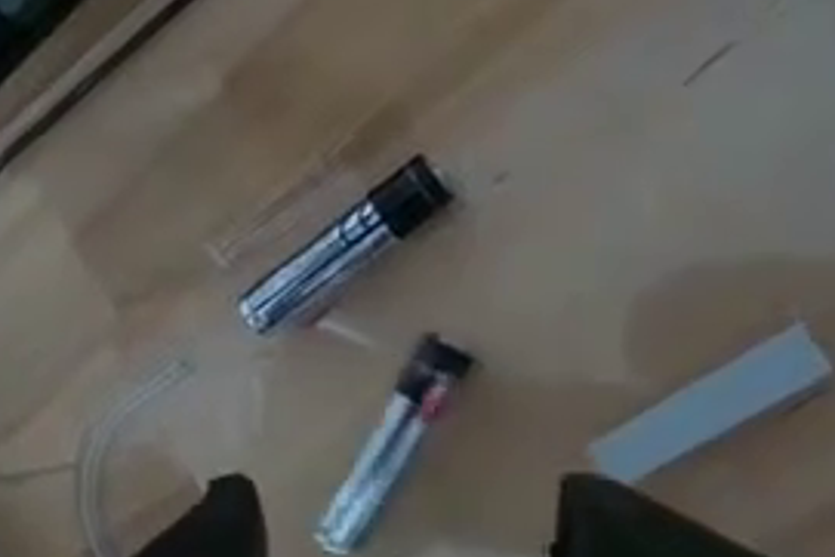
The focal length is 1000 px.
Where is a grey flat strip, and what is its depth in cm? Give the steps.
Position in the image: (716, 401)
Endpoints: (590, 466), (821, 350)
Apparent size = √((821 − 590)² + (466 − 350)²) = 258 px
Real size ≈ 4.0 cm
Depth = focal length × real size / apparent size = 1000 × 4.0 / 258 = 15.5 cm
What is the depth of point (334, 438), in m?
0.187
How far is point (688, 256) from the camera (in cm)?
16.3
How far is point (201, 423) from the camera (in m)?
0.198
